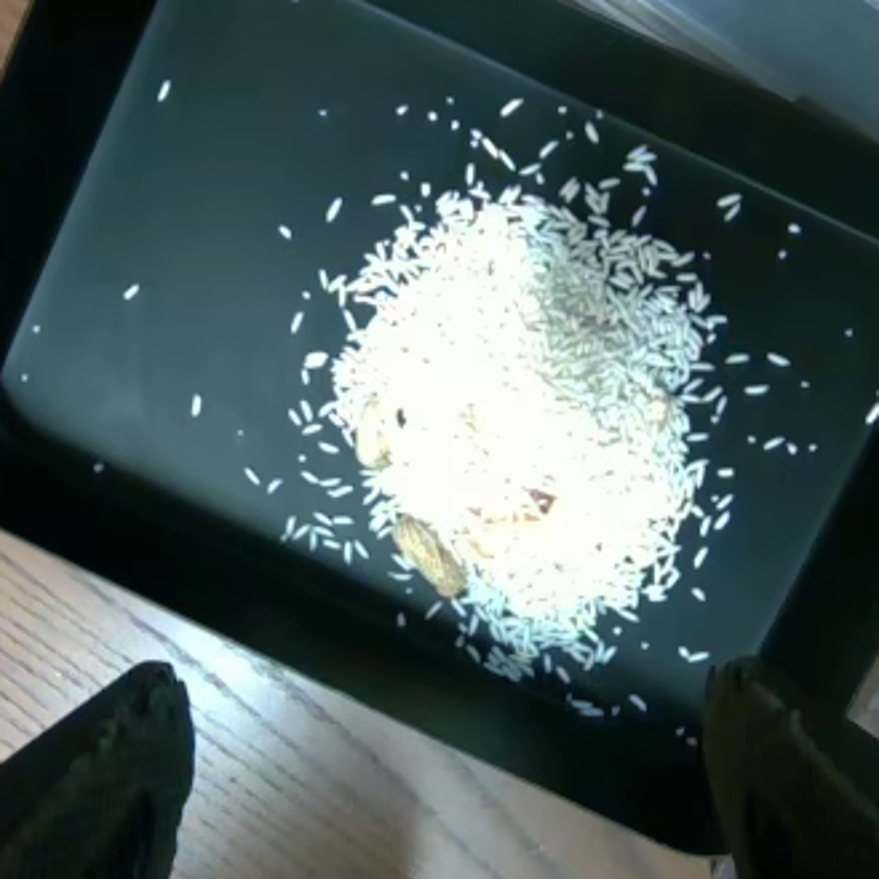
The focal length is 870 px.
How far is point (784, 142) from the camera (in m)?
0.234
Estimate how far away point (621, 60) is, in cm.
23.1
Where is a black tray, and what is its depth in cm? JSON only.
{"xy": [321, 25], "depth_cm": 25.8}
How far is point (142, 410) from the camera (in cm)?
26.8
